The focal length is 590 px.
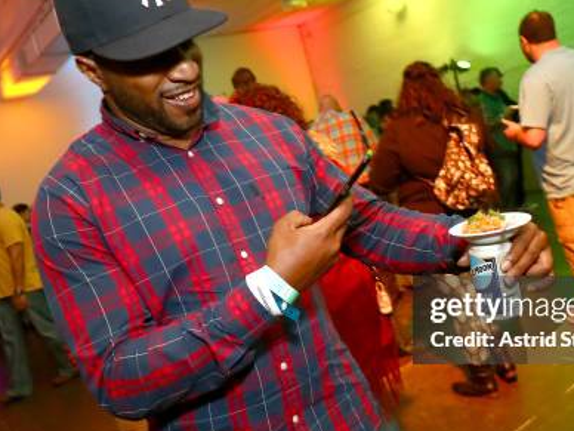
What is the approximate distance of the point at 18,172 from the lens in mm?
10963

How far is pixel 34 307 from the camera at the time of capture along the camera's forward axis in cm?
545

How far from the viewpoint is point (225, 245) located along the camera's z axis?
47.6 inches

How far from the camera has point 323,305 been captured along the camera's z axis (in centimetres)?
141

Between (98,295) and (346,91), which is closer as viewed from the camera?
(98,295)

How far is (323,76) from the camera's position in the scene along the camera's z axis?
12.4 meters

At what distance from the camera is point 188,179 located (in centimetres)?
125

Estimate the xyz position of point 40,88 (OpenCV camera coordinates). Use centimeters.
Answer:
(-433, -225, 1081)

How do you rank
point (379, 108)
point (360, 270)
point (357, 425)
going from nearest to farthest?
point (357, 425) < point (360, 270) < point (379, 108)

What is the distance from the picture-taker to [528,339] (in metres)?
2.51

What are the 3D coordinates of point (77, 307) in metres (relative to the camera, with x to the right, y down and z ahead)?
(-0.37, 0.17, 1.09)

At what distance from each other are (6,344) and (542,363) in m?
4.42

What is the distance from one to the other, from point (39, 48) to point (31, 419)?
16.3ft

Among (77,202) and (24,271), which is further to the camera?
(24,271)

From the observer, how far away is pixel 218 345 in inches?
40.4

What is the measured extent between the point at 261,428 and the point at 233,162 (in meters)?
0.57

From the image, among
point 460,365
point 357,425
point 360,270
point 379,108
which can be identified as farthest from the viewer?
point 379,108

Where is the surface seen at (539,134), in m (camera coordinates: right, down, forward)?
(1.44, -0.46, 3.27)

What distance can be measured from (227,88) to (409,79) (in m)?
8.47

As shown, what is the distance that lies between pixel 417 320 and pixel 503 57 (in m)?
6.65

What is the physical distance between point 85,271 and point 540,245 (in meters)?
0.90

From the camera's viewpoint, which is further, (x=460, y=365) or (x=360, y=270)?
(x=460, y=365)

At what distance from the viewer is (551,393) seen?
10.4 feet
